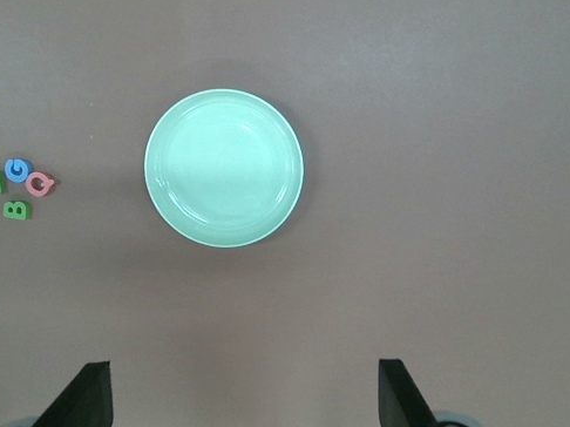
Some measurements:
Roughly how far is the spot at 52,149 from the mint plate at 224,169 in the actual scene? Reply in plain English. -> About 23.1 centimeters apart.
What is the Euclidean distance between the spot at 432,226 and the spot at 156,287? Reply in plain English. -> My estimate is 38.0 centimeters.
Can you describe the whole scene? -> A round mint-green plate sits empty on a plain grey-brown surface, with a few colorful letter pieces at the left edge. Two dark gripper fingers reach in from the bottom of the view.
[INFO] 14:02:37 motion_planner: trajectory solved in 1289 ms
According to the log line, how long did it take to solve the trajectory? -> The trajectory was solved in 1289 ms.
How far does the camera sit from the mint plate at 224,169? Reply in plain English. -> I'd say 58.1 centimeters.
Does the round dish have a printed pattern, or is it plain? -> It is plain, with no printed pattern, just a glossy finish with a few light reflections.
Need depth of the spot at 156,287 from the camera. Reply in plain English. -> It's roughly 62.5 centimeters from the lens.
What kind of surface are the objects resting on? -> A smooth, plain grey-brown surface
